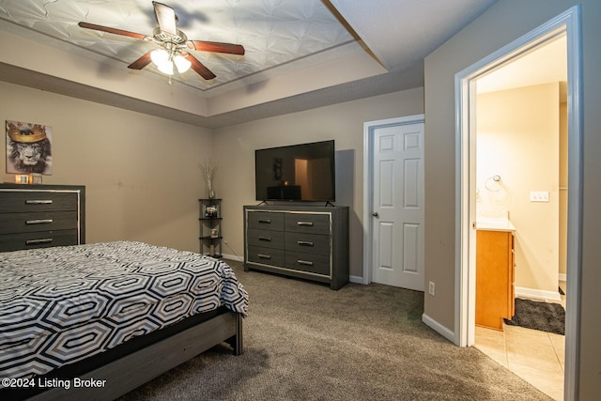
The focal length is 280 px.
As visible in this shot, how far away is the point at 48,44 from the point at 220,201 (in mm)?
3012

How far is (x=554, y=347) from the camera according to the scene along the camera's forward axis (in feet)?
7.09

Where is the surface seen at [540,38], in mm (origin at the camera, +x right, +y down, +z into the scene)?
(1292, -875, 1500)

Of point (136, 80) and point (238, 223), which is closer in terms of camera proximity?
point (136, 80)

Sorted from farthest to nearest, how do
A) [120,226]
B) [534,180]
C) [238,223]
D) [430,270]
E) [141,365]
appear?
1. [238,223]
2. [120,226]
3. [534,180]
4. [430,270]
5. [141,365]

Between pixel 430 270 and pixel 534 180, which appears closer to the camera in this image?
pixel 430 270

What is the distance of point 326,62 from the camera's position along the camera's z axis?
125 inches

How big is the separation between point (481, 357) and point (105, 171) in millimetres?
4582

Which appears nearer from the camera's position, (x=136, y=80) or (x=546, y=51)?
(x=546, y=51)

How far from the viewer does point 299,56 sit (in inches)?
121

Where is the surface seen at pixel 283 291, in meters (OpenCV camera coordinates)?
(-0.21, 1.09, 3.32)

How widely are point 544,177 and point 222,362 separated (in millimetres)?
3830

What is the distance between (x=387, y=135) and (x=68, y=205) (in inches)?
148

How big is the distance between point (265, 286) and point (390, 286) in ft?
5.14

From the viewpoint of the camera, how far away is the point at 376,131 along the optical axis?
142 inches

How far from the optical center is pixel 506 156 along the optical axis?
3.35 metres

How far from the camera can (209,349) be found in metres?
2.08

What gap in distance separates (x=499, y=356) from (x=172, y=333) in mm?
2255

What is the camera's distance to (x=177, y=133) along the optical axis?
15.2 ft

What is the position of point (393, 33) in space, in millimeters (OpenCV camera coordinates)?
(723, -1293, 2154)

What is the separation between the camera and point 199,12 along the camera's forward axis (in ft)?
7.47

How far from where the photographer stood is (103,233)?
3.76 m

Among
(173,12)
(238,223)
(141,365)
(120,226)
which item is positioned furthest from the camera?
(238,223)
